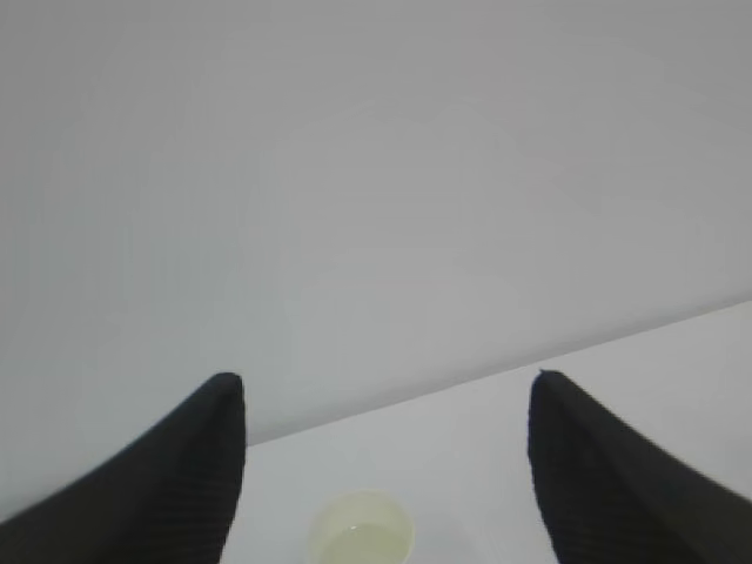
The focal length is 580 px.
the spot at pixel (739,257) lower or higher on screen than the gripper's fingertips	Higher.
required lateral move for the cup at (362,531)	Left.
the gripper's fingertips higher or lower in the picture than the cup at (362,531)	Higher.
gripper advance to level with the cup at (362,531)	20.0 cm.
